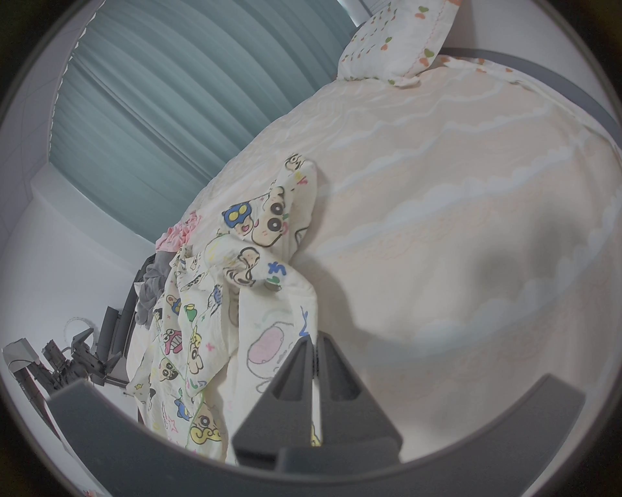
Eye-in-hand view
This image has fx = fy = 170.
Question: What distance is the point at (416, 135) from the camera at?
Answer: It's roughly 136 millimeters from the lens.

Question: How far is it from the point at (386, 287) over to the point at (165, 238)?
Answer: It's about 786 millimeters.

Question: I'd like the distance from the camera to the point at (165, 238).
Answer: 547 millimeters.

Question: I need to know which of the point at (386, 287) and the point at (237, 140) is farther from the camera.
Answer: Looks like the point at (237, 140).

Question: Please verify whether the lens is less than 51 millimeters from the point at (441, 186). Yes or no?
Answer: No.

